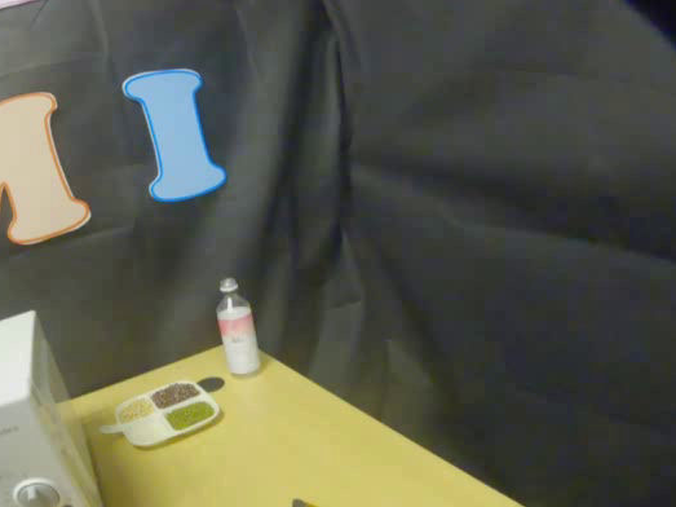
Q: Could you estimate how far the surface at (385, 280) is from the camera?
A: 991 millimetres
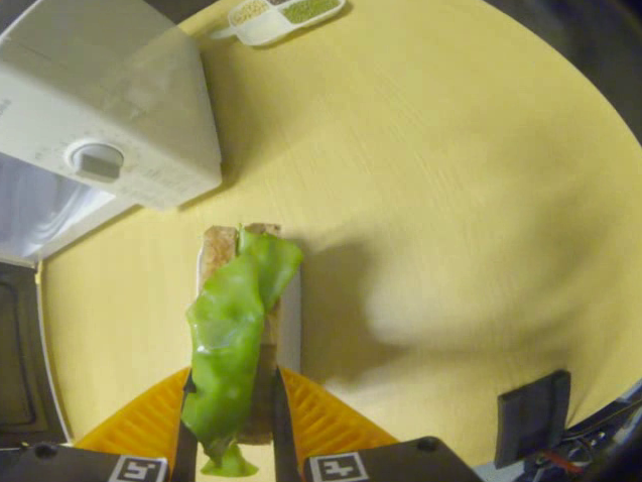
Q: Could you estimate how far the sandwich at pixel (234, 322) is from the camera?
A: 112 millimetres
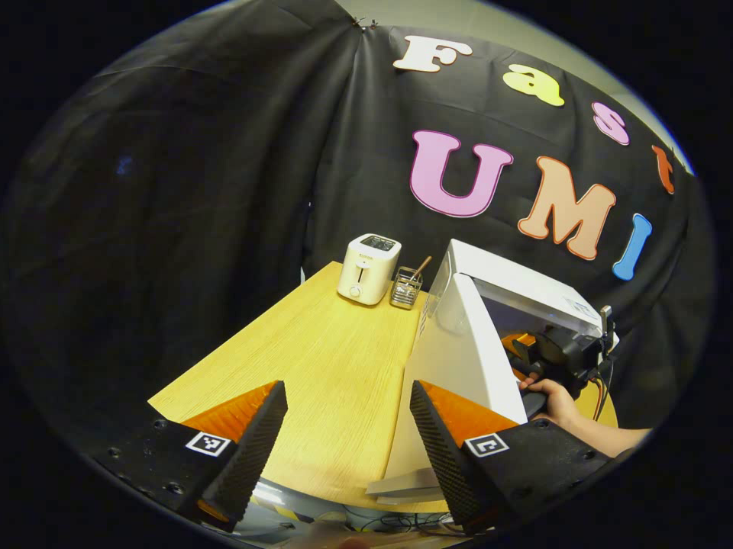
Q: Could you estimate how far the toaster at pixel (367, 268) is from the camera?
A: 603 millimetres
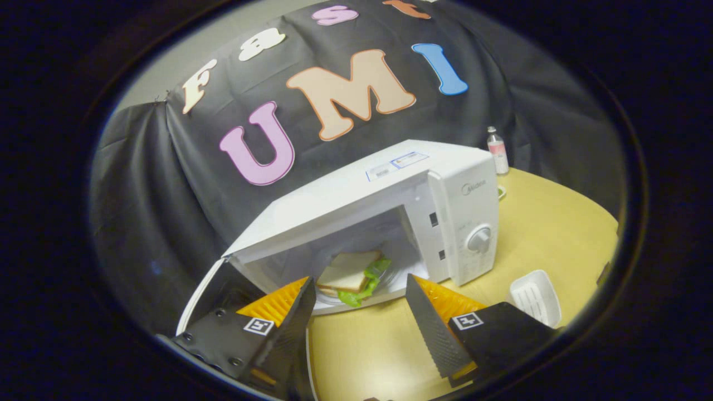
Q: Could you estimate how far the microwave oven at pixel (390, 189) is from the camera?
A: 185 millimetres
